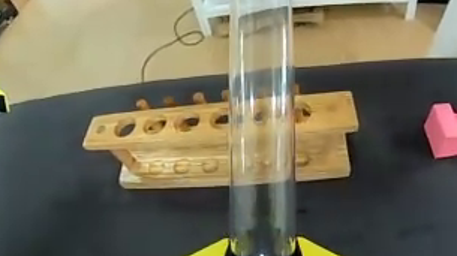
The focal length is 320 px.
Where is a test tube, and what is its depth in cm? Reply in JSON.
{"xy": [259, 26], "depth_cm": 10.1}
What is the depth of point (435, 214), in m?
0.264
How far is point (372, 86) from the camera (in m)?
0.363
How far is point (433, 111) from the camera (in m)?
0.290
